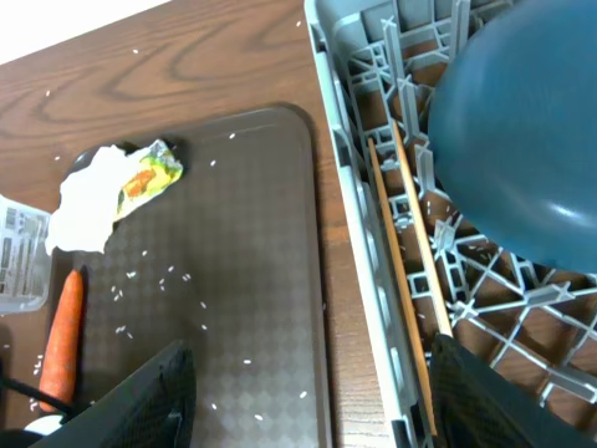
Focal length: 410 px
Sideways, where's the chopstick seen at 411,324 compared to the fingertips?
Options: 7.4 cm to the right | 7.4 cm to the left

7.4 cm to the right

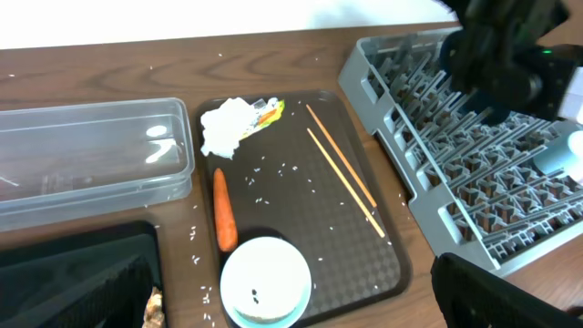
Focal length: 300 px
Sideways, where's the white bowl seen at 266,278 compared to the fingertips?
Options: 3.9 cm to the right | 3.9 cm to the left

3.9 cm to the left

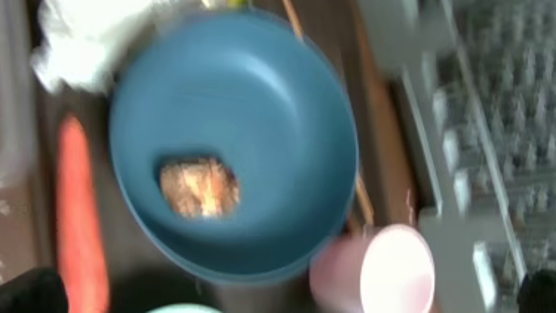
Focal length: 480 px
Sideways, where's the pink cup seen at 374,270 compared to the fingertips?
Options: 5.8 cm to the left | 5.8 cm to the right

5.8 cm to the right

